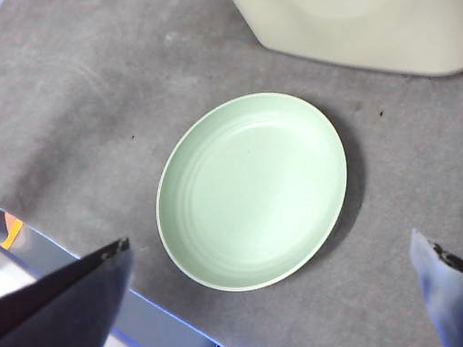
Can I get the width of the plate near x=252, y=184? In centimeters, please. Around 19.6 cm, I'd say.
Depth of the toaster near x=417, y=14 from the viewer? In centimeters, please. 29.9 cm.
